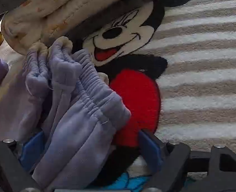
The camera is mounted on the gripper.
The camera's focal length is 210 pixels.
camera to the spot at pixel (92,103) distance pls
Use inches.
5.7
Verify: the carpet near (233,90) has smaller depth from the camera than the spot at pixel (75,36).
Yes
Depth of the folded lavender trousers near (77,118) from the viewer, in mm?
140
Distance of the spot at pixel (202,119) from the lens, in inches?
5.4
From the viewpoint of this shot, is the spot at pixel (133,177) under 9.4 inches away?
Yes
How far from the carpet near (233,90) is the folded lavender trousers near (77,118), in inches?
4.5
